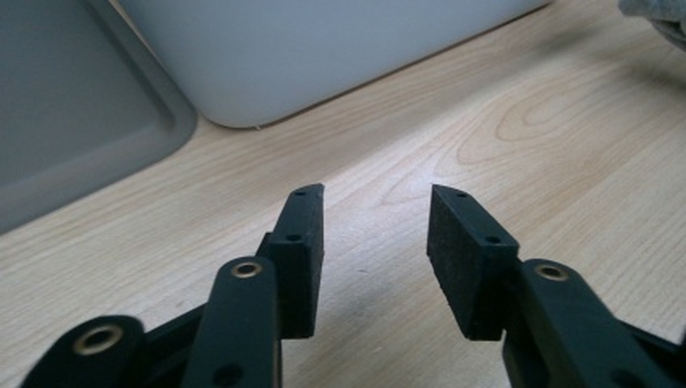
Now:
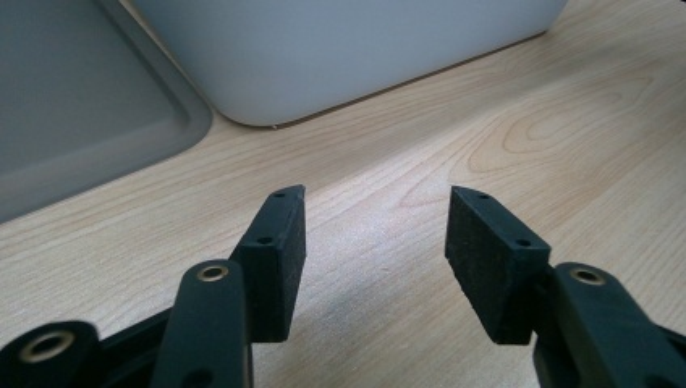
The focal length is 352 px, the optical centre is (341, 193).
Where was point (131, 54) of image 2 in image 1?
[120, 58]
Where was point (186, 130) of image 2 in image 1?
[171, 134]
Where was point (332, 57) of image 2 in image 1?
[309, 53]
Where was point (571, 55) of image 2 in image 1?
[582, 27]
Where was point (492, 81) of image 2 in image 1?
[490, 62]
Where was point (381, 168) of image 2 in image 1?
[364, 165]
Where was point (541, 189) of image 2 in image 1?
[533, 180]
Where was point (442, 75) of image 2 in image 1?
[436, 59]
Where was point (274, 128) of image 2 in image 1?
[257, 128]
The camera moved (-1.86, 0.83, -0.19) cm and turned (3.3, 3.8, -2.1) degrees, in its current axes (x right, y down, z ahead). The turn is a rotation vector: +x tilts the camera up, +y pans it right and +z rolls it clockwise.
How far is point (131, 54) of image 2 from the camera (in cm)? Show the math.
Match in image 1: (120, 58)
Lens distortion: small
With the camera's turn undone = (120, 58) rotated by (-3.3, -3.8, 2.1) degrees = (96, 67)
Disparity in x = 96 - 131 = -35 px
Pixels from centre = 96 - 341 = -245 px
Depth = (focal length * move right - pixels from centre * move ahead) / disparity = (352 * (-1.86) - (-245) * (-0.19)) / (-35) = (-654.72 - 46.55) / (-35) = -701.27 / (-35) = 20.0 cm
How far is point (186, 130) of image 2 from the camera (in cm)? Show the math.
Match in image 1: (171, 134)
Lens distortion: small
With the camera's turn undone = (171, 134) rotated by (-3.3, -3.8, 2.1) degrees = (145, 146)
Disparity in x = 145 - 186 = -41 px
Pixels from centre = 145 - 341 = -196 px
Depth = (focal length * move right - pixels from centre * move ahead) / disparity = (352 * (-1.86) - (-196) * (-0.19)) / (-41) = (-654.72 - 37.24) / (-41) = -691.96 / (-41) = 16.9 cm
